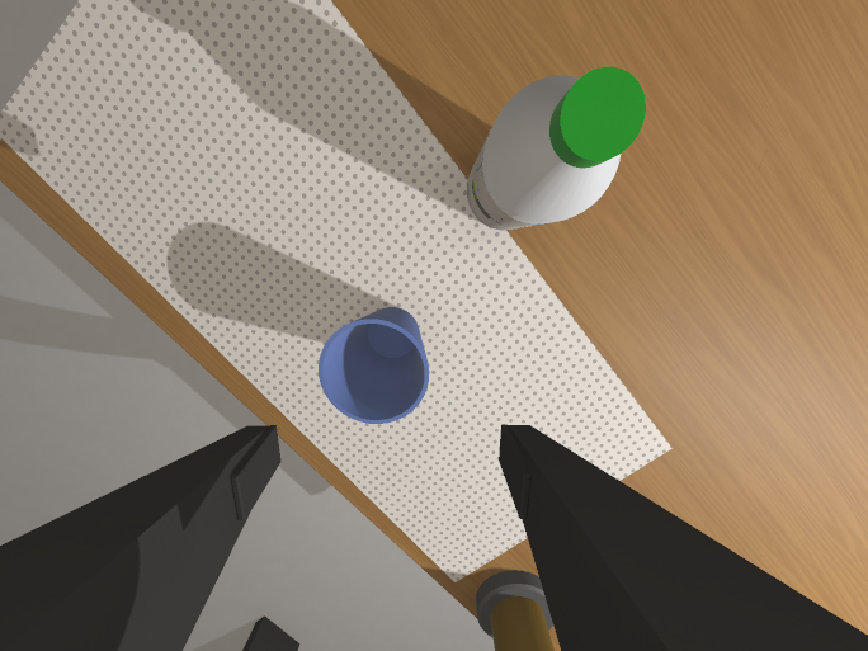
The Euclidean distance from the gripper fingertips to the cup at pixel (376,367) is 0.20 meters.
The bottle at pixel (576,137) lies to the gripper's right.
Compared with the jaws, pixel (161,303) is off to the left.
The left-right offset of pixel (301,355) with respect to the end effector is 0.11 meters to the left.
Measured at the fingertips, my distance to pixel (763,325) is 0.39 meters.
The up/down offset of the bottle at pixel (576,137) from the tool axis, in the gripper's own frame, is 0.10 meters up.
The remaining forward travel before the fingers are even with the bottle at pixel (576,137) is 0.04 meters.
